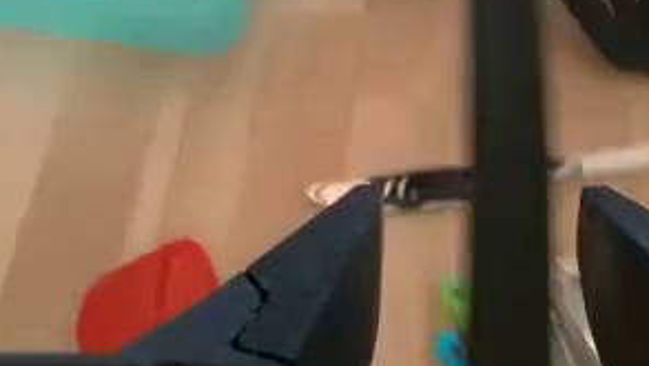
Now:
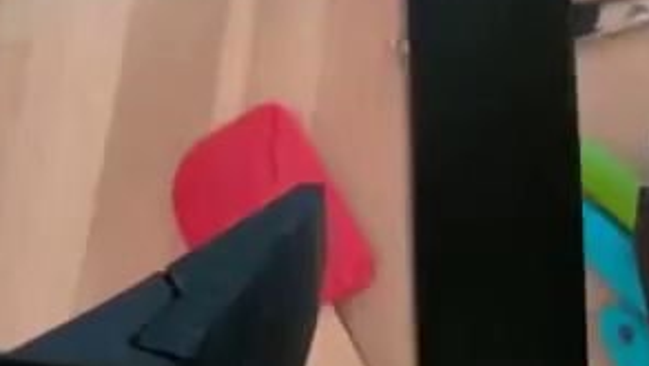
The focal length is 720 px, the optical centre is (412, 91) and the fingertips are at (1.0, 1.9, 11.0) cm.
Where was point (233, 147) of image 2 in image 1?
[145, 279]
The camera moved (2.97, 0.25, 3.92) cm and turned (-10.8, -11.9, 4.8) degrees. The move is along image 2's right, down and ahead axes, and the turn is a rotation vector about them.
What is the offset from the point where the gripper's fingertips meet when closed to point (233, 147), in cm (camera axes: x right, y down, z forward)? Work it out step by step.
In image 1: (145, 279)
Lens distortion: small
With the camera's turn undone = (145, 279) rotated by (10.8, 11.9, -4.8) degrees = (320, 147)
Shift in x = 320 - 233 = 87 px
Pixels from centre = 320 - 412 = -92 px
Depth = (focal length * move right - pixels from centre * move ahead) / shift = (720 * 2.97 - (-92) * 3.92) / 87 = (2138.4 - (-360.64)) / 87 = 2499.04 / 87 = 28.7 cm
Right of the camera = (x - centre x) * depth / focal length = (233 - 412) * 28.7 / 720 = -7.1 cm
Down from the camera = (y - centre y) * depth / focal length = (147 - 91) * 28.7 / 720 = 2.2 cm
Offset = (right, down, depth) - fingertips = (-7.1, 2.2, 28.7) - (1.0, 1.9, 11.0) = (-8.1, 0.3, 17.7) cm
Would closing now pinch that exact spot? no
